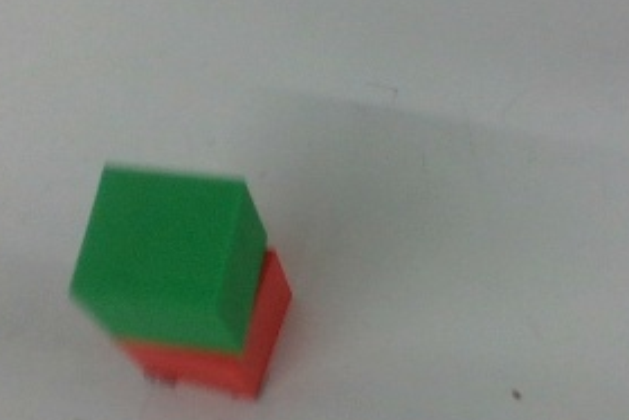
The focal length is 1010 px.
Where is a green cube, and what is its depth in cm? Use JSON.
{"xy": [174, 243], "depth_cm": 34.6}
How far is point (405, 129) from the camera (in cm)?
47.3
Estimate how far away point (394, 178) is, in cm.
46.4
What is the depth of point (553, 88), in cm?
47.8
